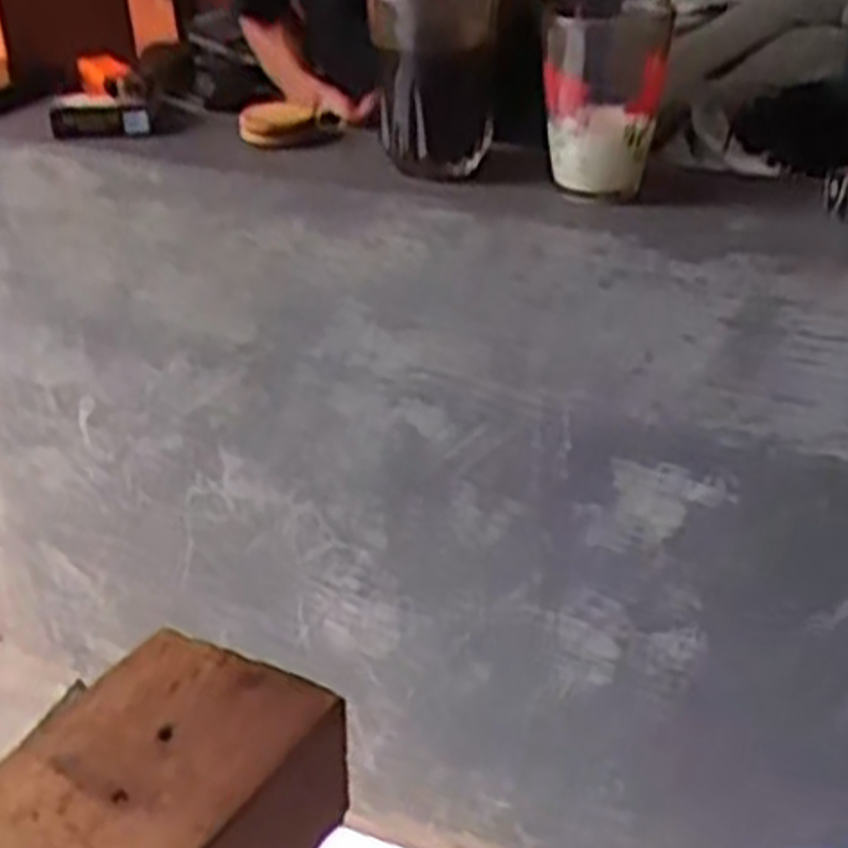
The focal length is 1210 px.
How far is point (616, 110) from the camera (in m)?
0.621
